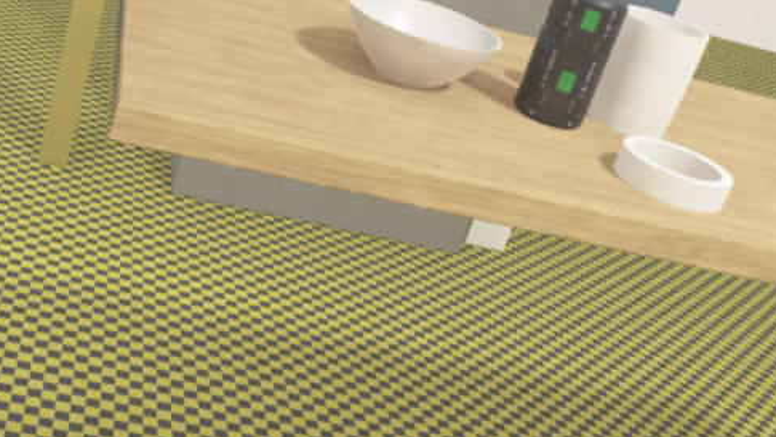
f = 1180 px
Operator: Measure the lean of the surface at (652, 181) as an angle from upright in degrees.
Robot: 0 deg
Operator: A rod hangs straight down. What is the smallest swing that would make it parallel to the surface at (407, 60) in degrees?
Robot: 38 deg
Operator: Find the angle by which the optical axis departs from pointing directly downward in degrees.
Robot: 67 deg
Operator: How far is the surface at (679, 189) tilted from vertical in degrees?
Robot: 0 deg
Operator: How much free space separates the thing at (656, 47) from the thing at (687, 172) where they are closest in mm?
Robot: 69mm
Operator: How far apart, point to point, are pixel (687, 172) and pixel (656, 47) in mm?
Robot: 124mm
